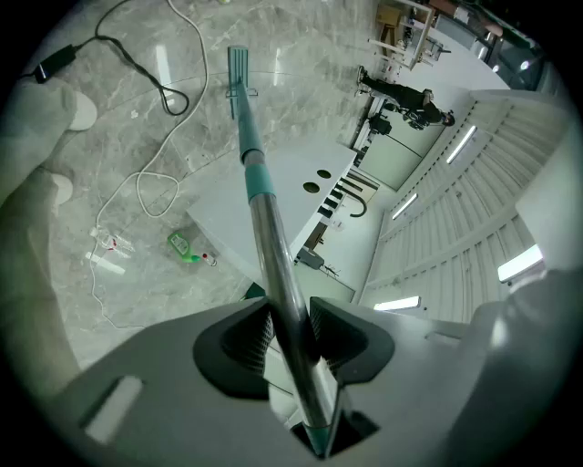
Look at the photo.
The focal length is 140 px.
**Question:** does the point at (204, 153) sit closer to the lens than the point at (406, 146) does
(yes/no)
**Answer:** yes

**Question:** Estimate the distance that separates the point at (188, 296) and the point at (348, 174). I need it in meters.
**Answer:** It comes to 6.00 meters.

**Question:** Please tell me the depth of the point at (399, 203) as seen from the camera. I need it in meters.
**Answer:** About 4.87 meters.

